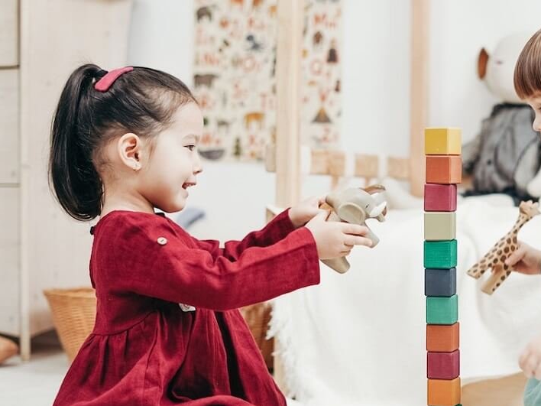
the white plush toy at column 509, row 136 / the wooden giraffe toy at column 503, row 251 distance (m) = 0.9
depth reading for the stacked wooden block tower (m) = 2.1
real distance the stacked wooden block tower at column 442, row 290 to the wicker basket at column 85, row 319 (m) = 1.0
